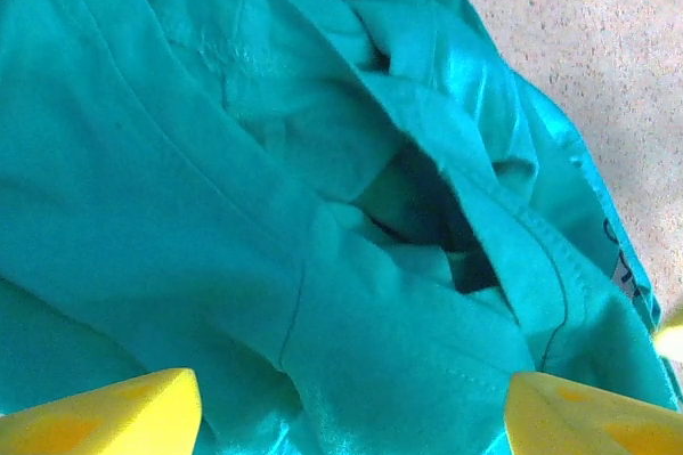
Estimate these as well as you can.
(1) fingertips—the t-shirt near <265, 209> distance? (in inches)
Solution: 2.1
